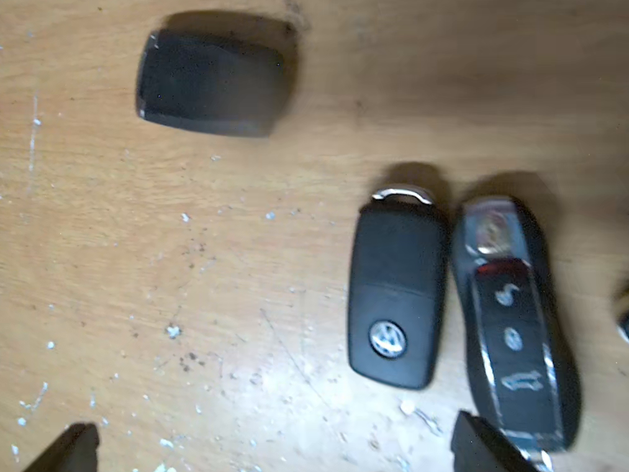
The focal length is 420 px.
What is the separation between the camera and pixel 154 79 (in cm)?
17.4

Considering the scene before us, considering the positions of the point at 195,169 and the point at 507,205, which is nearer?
the point at 507,205

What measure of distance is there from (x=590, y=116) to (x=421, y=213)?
2.25 inches

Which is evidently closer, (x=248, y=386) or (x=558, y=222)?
(x=558, y=222)

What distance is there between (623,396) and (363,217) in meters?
0.097

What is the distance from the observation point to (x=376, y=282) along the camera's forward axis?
15.4 centimetres

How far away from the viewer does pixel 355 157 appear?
16.6 cm

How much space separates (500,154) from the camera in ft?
0.488

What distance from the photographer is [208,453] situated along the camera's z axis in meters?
0.219

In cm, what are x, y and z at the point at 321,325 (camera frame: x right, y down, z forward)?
(0.2, 3.5, 18.4)

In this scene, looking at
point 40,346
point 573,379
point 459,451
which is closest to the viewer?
point 459,451

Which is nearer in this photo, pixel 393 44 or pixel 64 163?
pixel 393 44

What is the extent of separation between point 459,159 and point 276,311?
0.316 feet

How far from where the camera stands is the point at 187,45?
0.537 ft

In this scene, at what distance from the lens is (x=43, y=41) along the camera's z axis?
0.213 metres

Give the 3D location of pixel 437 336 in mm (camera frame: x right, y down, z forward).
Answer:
(41, 32, 153)

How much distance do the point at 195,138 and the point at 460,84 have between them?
0.114 meters

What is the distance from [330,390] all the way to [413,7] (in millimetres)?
146

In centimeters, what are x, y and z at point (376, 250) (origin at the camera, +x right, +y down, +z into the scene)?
(2.1, 0.4, 15.3)

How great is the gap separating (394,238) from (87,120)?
174 millimetres

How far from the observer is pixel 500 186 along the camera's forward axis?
15.0cm

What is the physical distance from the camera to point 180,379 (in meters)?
0.217

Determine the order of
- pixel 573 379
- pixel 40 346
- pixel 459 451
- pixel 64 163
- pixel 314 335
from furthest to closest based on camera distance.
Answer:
pixel 40 346, pixel 64 163, pixel 314 335, pixel 573 379, pixel 459 451
